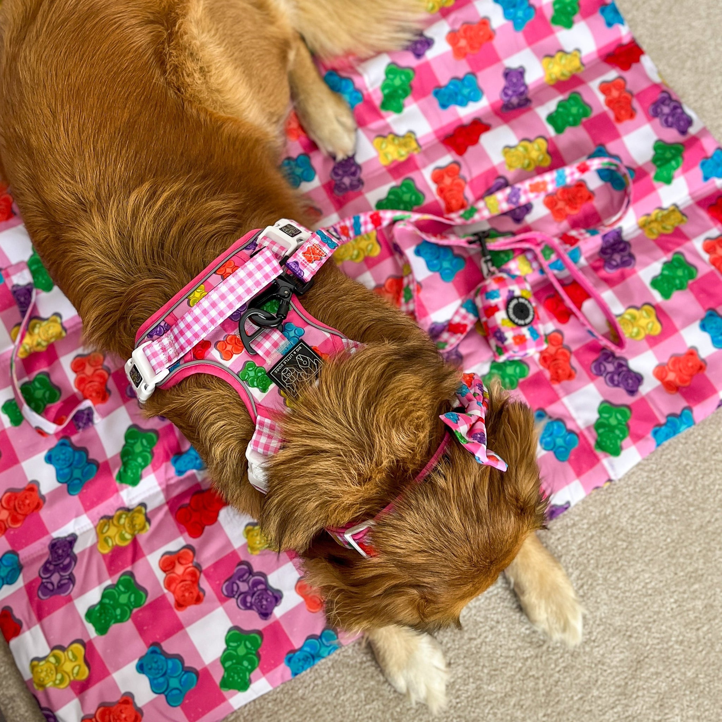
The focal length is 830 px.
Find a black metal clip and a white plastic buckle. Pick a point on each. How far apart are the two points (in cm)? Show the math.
Black metal clip: at (268, 317), depth ≈ 79.3 cm
White plastic buckle: at (143, 374), depth ≈ 79.6 cm
Difference in the image plane ≈ 13.2 cm
Depth difference = 79.6 - 79.3 = 0.3 cm
Total distance = sqrt(difference in the image plane^2 + depth difference^2) = sqrt(13.2^2 + 0.3^2) = 13.2 cm
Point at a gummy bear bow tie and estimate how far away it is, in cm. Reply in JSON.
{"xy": [473, 421], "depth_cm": 74.6}
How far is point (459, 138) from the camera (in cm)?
118.3
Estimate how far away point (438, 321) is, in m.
1.13
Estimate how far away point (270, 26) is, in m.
1.08
